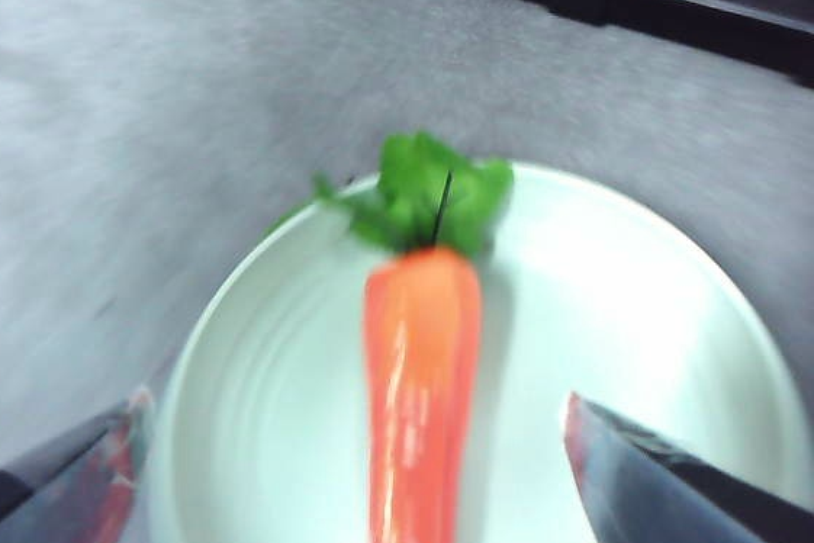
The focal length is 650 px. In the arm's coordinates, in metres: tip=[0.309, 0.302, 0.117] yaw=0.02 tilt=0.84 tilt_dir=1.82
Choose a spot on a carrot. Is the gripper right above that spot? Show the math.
Carrot: pixel (431, 206)
Where the gripper would land: (416, 469)
Gap right in the image ≈ 0.010 m
Gap up in the image ≈ 0.083 m
Image right, in the arm's axes = (cos(yaw), sin(yaw)) = (cos(0.02), sin(0.02)) = (1.000, 0.020)
Image up, in the arm's axes = (-sin(yaw), cos(yaw)) = (-0.020, 1.000)
Move = gap right * image right + gap up * image up = 0.010 * (1.000, 0.020) + 0.083 * (-0.020, 1.000) = (0.008, 0.083) m
New position = tip + move = (0.309, 0.302) + (0.008, 0.083) = (0.317, 0.385) m
Length of the move = sqrt(0.008^2 + 0.083^2) = 0.083 m
Lined up (within 0.02 m)? 0.083 >= 0.02, so no
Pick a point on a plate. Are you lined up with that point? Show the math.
Plate: pixel (608, 308)
Where the gripper would land: (416, 469)
Gap right in the image ≈ 0.065 m
Gap up in the image ≈ 0.055 m
Image right, in the arm's axes = (cos(yaw), sin(yaw)) = (cos(0.02), sin(0.02)) = (1.000, 0.020)
Image up, in the arm's axes = (-sin(yaw), cos(yaw)) = (-0.020, 1.000)
Move = gap right * image right + gap up * image up = 0.065 * (1.000, 0.020) + 0.055 * (-0.020, 1.000) = (0.064, 0.056) m
New position = tip + move = (0.309, 0.302) + (0.064, 0.056) = (0.373, 0.358) m
Length of the move = sqrt(0.064^2 + 0.056^2) = 0.085 m
Lined up (within 0.02 m)? 0.085 >= 0.02, so no
